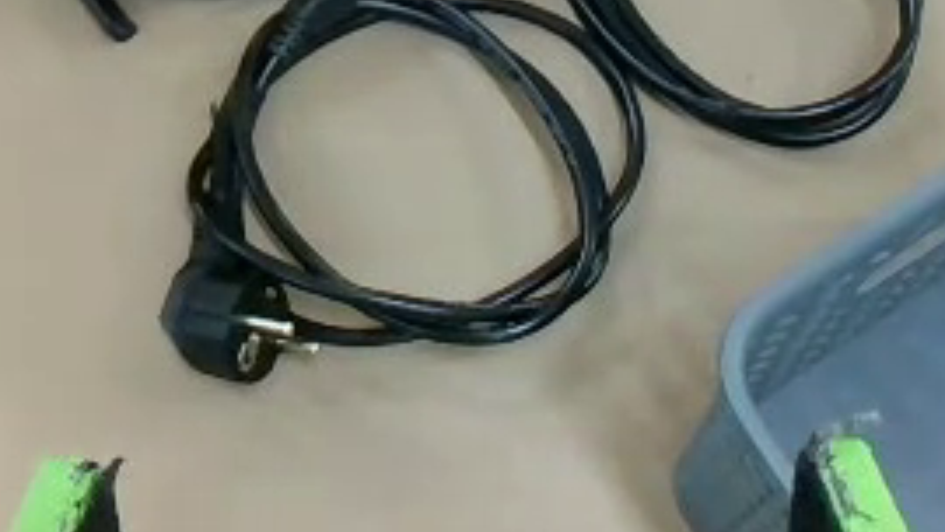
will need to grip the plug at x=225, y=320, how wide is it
I'd say 4.2 cm.
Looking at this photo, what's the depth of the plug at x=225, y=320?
Roughly 40.1 cm.
